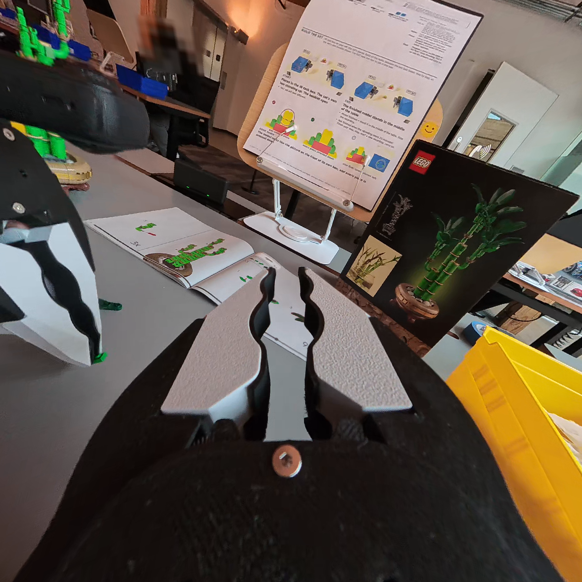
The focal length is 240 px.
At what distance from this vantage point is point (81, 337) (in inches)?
6.81

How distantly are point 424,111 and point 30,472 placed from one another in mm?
625

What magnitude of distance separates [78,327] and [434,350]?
18.82 inches

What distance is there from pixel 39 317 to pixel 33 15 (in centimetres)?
508.9

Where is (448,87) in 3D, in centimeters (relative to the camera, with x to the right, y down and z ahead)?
(217.6, -280.3, 336.7)

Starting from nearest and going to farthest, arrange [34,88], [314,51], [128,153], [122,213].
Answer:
[34,88] < [122,213] < [314,51] < [128,153]

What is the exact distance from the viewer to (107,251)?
0.32m

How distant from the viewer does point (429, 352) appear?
41.0 cm

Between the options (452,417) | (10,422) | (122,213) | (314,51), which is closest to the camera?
(452,417)

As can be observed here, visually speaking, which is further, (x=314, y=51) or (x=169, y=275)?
(x=314, y=51)

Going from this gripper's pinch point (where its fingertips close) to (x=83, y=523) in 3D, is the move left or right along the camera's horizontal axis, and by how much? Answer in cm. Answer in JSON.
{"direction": "left", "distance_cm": 3.7}

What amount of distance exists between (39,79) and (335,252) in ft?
1.86

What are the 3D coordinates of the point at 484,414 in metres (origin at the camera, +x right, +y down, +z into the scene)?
(0.209, 0.133, 0.263)

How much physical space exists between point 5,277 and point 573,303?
2172mm

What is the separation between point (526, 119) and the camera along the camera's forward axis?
320.3 centimetres

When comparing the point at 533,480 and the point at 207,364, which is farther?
the point at 533,480

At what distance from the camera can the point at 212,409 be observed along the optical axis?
0.06 m

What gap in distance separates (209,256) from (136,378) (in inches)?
13.23

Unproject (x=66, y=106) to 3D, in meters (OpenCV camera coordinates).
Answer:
(-0.093, -0.076, 0.101)

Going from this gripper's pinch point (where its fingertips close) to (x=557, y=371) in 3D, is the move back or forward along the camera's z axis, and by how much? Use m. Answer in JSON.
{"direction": "forward", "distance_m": 0.156}

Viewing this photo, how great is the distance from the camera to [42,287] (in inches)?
5.89

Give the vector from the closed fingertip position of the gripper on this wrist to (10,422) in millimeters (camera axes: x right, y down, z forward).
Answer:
(-183, 100, 7)

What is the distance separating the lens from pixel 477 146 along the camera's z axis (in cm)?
341.7

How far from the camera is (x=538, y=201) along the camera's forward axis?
0.27m

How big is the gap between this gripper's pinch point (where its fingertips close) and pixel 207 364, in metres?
0.09

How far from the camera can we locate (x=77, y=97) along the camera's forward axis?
100mm

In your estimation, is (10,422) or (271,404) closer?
(10,422)
